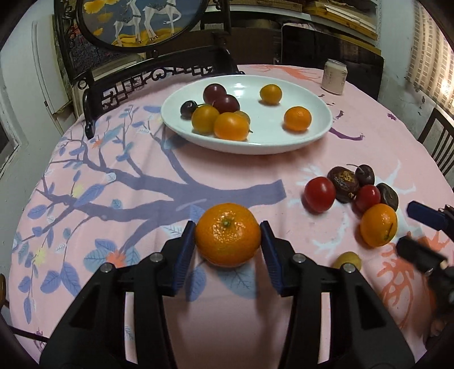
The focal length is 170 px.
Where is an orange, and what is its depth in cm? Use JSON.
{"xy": [227, 230], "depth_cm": 10.2}
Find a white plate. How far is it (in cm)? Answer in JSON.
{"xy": [268, 123], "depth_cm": 23.6}
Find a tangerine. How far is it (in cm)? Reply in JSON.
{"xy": [297, 118], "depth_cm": 20.0}
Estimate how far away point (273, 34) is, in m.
0.788
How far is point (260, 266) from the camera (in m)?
0.122
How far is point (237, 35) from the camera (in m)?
0.804
